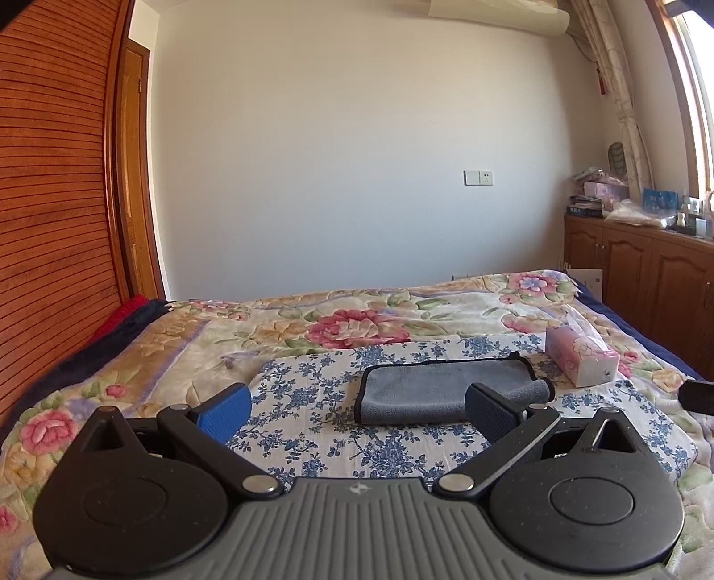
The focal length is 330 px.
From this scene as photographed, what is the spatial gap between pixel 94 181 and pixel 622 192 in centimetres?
229.7

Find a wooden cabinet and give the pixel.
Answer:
(647, 268)

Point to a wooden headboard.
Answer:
(54, 201)

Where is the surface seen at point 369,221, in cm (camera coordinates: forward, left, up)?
(174.1, -4.8, 46.8)

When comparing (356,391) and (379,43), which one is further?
(379,43)

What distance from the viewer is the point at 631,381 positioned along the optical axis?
46.5 centimetres

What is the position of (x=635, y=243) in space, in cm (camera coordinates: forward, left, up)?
(109.8, -124.3, 29.9)

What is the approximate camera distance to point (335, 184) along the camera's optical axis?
5.492ft

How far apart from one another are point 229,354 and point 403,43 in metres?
1.797

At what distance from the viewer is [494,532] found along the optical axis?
45 mm

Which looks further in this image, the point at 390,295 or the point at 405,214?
the point at 405,214

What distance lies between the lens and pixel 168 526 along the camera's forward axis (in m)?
0.042

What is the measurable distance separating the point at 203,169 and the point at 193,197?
178mm

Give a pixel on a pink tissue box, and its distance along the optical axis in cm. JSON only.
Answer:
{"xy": [580, 357], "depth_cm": 44.7}

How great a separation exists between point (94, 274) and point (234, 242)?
1.102 metres

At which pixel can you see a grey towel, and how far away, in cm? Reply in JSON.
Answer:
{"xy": [429, 388], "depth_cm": 50.9}

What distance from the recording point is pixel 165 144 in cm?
156.1

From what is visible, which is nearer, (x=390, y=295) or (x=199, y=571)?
(x=199, y=571)

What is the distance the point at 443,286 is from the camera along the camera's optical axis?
3.520 ft

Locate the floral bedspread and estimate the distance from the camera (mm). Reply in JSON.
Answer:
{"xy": [313, 321], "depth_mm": 926}

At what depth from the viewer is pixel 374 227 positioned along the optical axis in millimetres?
1752

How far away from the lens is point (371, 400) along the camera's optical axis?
0.471 meters
